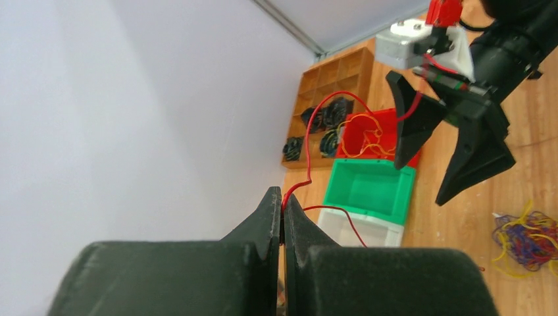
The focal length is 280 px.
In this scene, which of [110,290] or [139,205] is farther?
[139,205]

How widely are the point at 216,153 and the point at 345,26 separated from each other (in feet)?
2.01

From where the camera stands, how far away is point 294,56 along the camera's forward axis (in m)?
1.03

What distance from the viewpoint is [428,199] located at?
57.5cm

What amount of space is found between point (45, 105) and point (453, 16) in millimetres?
692

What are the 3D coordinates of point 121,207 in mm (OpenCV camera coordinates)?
(-362, 102, 628)

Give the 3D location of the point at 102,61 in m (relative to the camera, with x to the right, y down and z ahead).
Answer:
(-0.405, -0.222, 0.627)

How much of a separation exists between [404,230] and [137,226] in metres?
0.59

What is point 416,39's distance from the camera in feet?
0.69

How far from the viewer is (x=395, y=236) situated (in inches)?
22.03

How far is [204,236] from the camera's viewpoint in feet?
2.45

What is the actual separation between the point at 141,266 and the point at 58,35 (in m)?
0.76

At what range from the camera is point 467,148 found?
0.25 meters

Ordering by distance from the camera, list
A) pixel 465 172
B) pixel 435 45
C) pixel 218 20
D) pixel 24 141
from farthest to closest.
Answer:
pixel 218 20
pixel 24 141
pixel 465 172
pixel 435 45

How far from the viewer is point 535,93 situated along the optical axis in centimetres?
50.2

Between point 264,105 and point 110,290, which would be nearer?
point 110,290

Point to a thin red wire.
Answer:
(308,155)

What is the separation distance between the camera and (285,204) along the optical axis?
0.12 m
